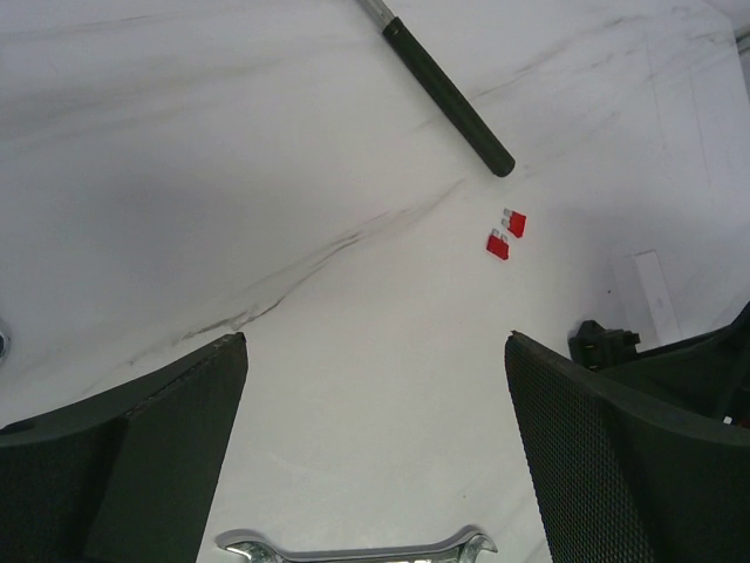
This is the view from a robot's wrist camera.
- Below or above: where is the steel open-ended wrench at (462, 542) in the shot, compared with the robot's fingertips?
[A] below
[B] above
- A
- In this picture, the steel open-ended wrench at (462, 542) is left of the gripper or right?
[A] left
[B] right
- B
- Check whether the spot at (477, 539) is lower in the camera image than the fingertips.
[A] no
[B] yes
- B
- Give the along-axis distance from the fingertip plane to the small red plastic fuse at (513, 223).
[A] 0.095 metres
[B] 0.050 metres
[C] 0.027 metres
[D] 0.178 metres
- D
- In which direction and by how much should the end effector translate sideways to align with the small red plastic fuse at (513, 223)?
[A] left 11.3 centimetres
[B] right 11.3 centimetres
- B
